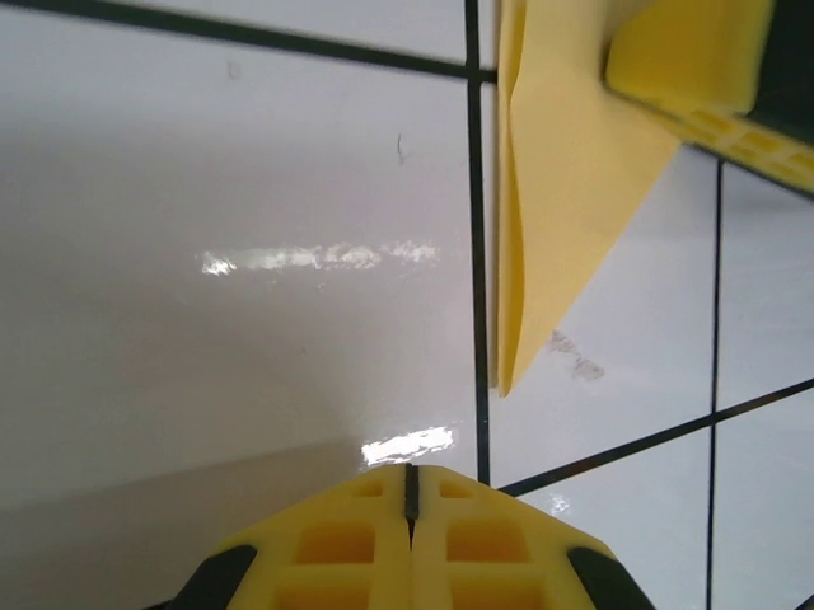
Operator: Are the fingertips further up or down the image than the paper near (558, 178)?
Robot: down
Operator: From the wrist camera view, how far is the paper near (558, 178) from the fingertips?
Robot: about 84 millimetres
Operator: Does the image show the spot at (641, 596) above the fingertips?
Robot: no
